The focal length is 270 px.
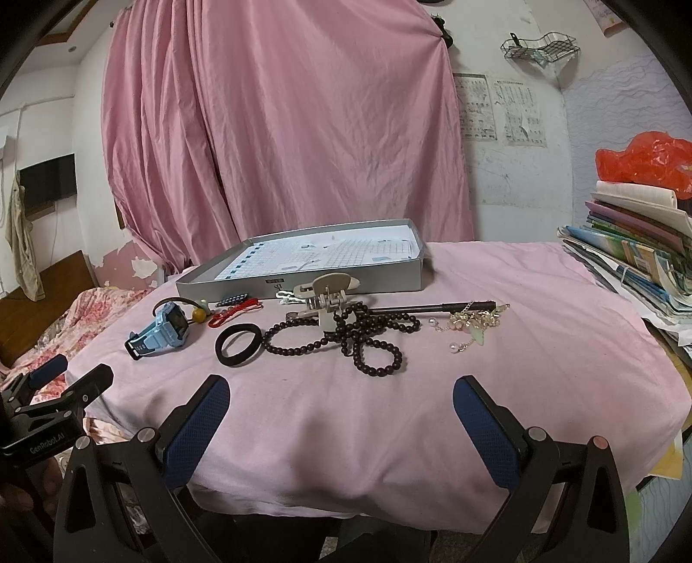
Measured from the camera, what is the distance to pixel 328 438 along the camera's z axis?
0.435 ft

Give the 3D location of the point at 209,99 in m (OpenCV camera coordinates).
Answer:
(-0.517, -0.789, 0.724)

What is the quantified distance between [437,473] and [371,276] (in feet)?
0.68

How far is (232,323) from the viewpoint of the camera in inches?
10.81

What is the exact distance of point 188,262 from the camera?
3.875 feet

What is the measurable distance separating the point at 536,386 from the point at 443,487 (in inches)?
3.58

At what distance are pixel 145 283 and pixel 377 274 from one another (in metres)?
1.84

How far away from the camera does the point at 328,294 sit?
230mm

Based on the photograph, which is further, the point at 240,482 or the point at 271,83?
the point at 271,83

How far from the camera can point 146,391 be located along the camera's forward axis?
180mm

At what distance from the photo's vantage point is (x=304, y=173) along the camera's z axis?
0.90 m

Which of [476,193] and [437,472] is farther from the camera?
[476,193]

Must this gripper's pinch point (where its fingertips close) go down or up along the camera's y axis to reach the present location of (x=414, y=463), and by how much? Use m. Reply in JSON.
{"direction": "down", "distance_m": 0.043}

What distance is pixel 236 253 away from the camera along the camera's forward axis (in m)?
0.50

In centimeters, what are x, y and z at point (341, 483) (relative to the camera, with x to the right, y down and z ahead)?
(0.0, 8.7, 10.7)

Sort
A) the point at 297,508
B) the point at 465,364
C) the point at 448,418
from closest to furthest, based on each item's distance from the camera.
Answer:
the point at 297,508, the point at 448,418, the point at 465,364

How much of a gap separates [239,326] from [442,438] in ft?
0.67

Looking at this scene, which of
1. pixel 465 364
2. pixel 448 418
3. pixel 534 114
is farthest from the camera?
pixel 534 114

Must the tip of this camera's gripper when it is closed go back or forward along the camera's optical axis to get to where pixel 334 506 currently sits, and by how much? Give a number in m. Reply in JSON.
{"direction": "back", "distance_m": 0.031}

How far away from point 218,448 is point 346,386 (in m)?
0.09

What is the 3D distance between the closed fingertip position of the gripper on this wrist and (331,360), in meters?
0.07

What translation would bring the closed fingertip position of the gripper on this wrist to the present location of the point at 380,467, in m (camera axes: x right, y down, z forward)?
(0.018, 0.045, -0.017)

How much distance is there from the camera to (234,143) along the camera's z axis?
815 mm

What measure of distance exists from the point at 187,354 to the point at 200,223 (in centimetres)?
82.6

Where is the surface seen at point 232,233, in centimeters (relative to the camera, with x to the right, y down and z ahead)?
(-41.9, -26.1, 94.4)

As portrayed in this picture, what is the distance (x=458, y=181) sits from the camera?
2.517ft

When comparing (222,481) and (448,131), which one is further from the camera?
(448,131)
